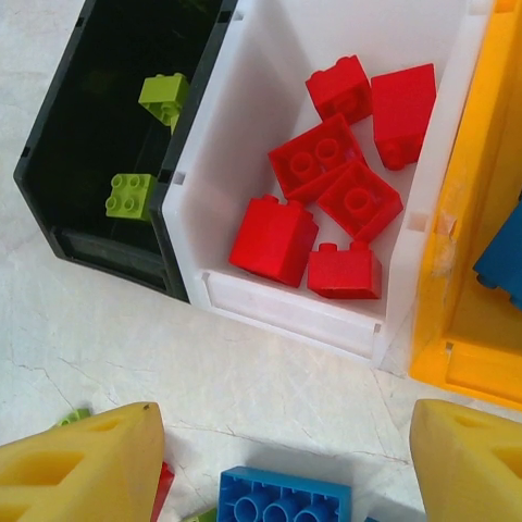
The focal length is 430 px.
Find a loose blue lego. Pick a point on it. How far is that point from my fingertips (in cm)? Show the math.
Where the fingertips would meet: at (285, 423), depth ≈ 9.3 cm
Loose blue lego: at (284, 502), depth ≈ 20.3 cm
Ahead = object depth - fingertip depth = 20.3 - 9.3 = 11.0 cm
Right of the fingertips ≈ 0.1 cm
Down from the fingertips ≈ 8.0 cm
Distance = sqrt(ahead^2 + right^2 + down^2) = sqrt(11.0^2 + 0.1^2 + 8.0^2) = 13.6 cm
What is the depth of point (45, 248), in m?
0.35
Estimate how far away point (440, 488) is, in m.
0.08
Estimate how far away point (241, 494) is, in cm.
21.6
